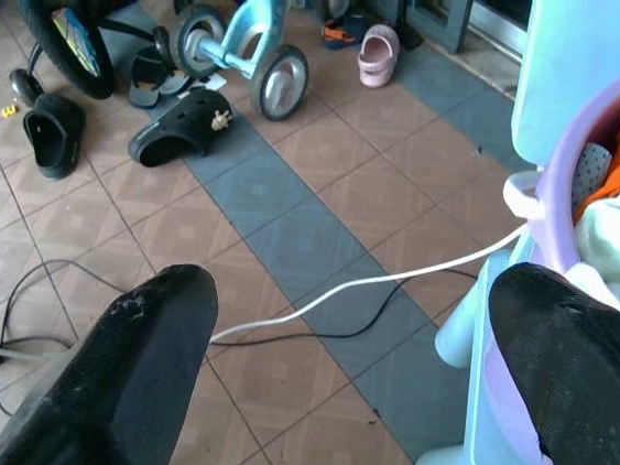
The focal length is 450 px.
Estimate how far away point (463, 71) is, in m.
1.140
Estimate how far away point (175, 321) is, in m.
0.077
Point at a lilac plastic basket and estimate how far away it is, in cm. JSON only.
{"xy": [597, 123], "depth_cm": 28.3}
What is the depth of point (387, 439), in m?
0.784
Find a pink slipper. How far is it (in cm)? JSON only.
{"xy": [377, 55], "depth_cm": 114.6}
